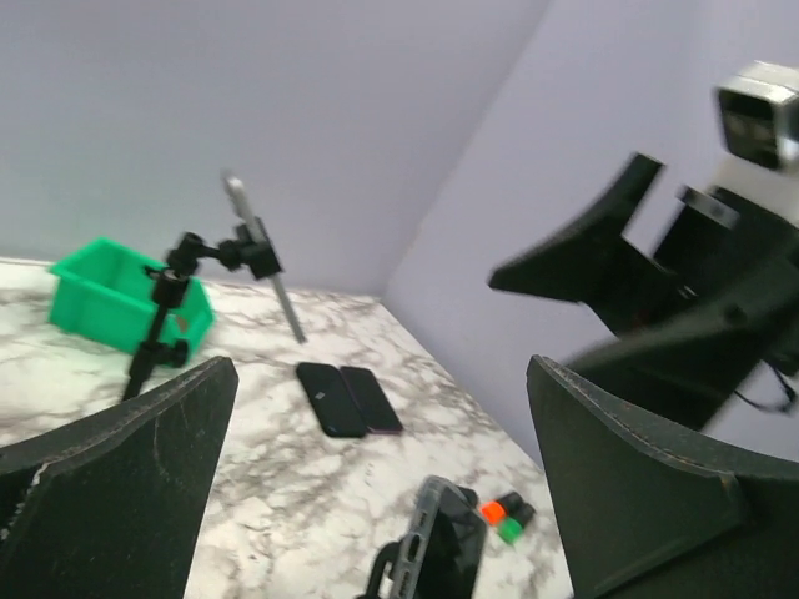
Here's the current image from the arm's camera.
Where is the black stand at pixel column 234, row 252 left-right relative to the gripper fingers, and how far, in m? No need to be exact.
0.12 metres to the left.

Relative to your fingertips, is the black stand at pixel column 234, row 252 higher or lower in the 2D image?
Higher.

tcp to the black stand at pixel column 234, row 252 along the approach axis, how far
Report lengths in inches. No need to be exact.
7 inches.

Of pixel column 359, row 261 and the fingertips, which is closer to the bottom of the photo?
The fingertips.

